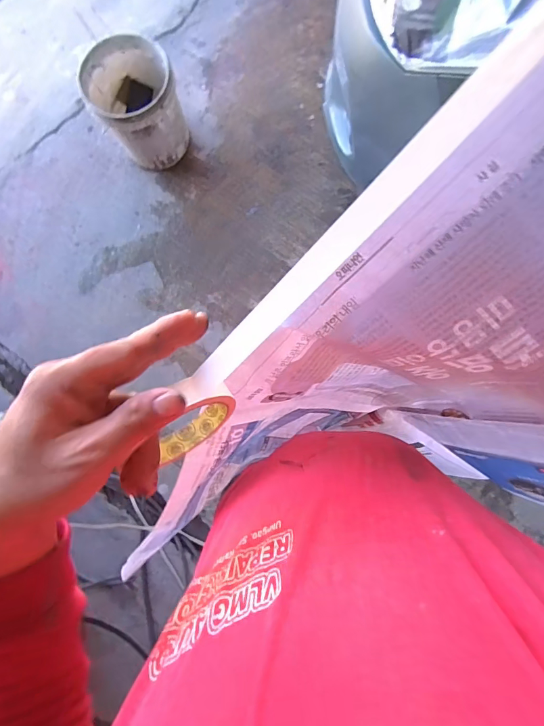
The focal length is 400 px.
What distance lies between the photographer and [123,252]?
4.990 ft

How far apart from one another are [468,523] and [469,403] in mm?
143

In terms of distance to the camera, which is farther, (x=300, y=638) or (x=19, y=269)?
(x=19, y=269)

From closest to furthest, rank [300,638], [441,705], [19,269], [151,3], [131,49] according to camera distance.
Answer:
[441,705] < [300,638] < [131,49] < [19,269] < [151,3]

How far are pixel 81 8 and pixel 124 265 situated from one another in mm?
1284

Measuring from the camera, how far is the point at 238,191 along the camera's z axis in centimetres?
153.3

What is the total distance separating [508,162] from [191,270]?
139.6 cm

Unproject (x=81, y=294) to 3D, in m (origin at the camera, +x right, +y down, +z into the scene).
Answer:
(-0.723, -0.258, 1.517)

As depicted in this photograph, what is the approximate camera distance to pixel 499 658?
19.2cm

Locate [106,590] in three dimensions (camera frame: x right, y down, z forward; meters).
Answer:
(-0.518, 0.711, 1.252)

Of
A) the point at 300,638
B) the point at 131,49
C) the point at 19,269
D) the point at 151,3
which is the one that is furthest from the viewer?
the point at 151,3

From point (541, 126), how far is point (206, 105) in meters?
1.677

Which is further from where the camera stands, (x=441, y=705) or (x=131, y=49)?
(x=131, y=49)

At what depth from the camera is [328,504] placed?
316mm

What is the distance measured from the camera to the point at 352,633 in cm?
20.7

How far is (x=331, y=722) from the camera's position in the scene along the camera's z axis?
0.168 meters

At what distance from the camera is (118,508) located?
138.9cm

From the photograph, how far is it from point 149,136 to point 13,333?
35.05 inches

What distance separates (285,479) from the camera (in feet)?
1.218

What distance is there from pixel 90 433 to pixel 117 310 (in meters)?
1.378

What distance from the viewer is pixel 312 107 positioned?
1.540 m

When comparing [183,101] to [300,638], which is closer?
[300,638]

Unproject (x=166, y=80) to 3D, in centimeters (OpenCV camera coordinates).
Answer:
(-33.5, -89.6, 127.0)
